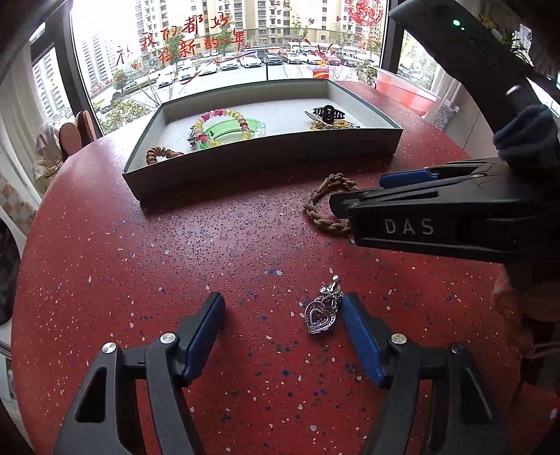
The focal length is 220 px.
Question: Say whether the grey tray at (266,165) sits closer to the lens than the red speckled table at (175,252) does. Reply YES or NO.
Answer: NO.

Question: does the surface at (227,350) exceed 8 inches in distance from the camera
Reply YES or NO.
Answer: NO.

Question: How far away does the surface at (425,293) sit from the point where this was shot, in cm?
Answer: 12.5 centimetres.

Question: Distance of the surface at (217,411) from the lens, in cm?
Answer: 8.7 centimetres.

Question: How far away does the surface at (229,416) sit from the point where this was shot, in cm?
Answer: 8.6 centimetres.

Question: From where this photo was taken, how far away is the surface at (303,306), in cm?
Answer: 12.5 centimetres.

